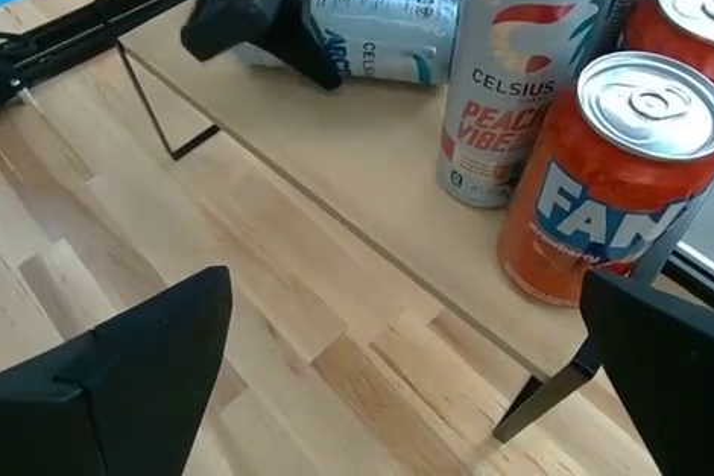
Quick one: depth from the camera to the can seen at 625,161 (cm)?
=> ~17 cm
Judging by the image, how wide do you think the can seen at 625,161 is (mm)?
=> ~62 mm
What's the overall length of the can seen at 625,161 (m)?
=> ~0.12 m
